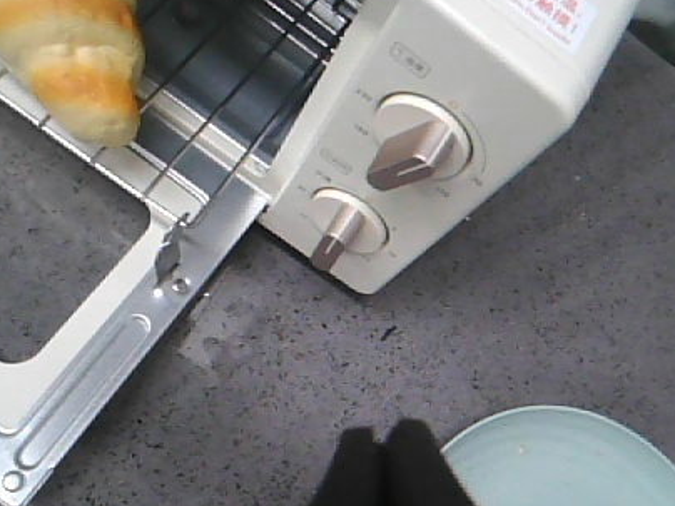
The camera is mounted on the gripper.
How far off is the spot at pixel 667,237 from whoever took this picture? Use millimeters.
~516 mm
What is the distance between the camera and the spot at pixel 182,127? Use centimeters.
~37.8 cm
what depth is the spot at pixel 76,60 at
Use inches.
~11.8 in
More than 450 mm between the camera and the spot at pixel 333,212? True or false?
False
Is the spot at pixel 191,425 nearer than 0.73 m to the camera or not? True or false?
True
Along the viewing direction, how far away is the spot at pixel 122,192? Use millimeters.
~401 mm
